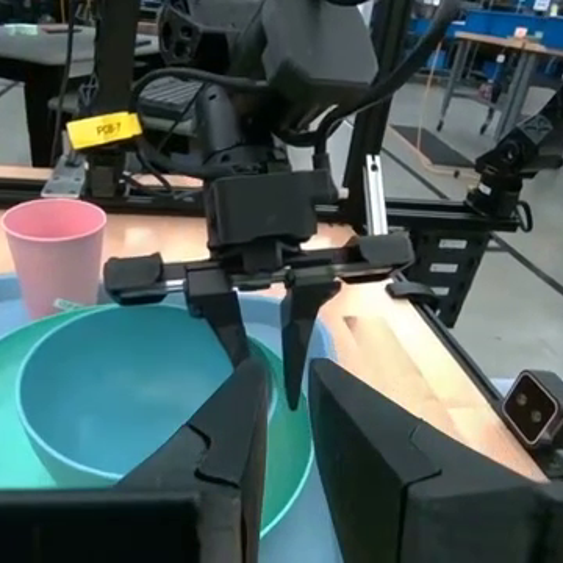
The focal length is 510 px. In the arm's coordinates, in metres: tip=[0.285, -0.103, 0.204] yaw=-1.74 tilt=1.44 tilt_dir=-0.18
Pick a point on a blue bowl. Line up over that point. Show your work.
Blue bowl: at (124, 408)
Spot straight below the gripper: below the picture
Error right in the picture ~ -0.065 m
Error up in the picture ~ 0.186 m
Picture right, in the arm's axes = (cos(yaw), sin(yaw)) = (cos(-1.74), sin(-1.74)) = (-0.168, -0.986)
Picture up, in the arm's axes = (-sin(yaw), cos(yaw)) = (0.986, -0.168)
Move = error right * picture right + error up * picture up = -0.065 * (-0.168, -0.986) + 0.186 * (0.986, -0.168) = (0.194, 0.033) m
New position = tip + move = (0.285, -0.103) + (0.194, 0.033) = (0.479, -0.070) m
Length of the move = sqrt(0.194**2 + 0.033**2) = 0.197 m
Lined up to begin with (within 0.02 m)? 0.197 >= 0.02, so no
